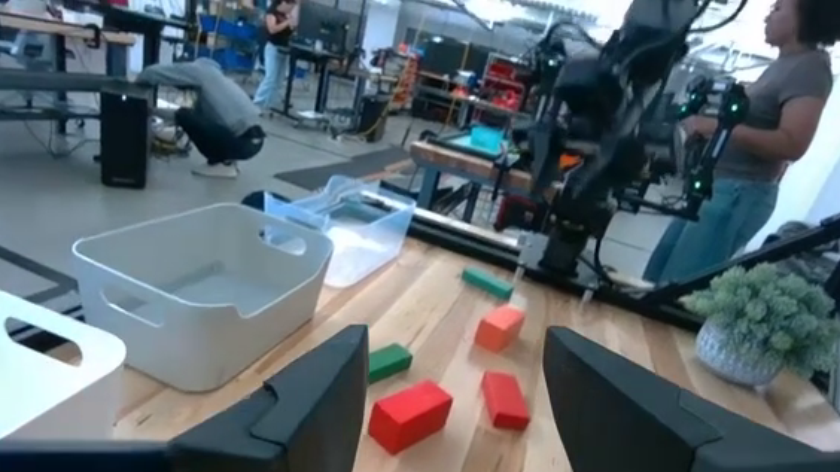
To bring the white bin near [206, 308] to the red block near [408, 413], is the motion to the right or to the left in the image? Right
In the camera frame, which vertical direction should the end effector take to move toward the red block near [408, 413]: up or down? Down
Say whether the white bin near [206, 308] appears up or down from the red block near [408, 413] in the image. Up
So if the arm pushes the gripper 32 cm forward, do the fingertips end up past the white bin near [206, 308] or not? Write 1 for yes and 0 for no. 1
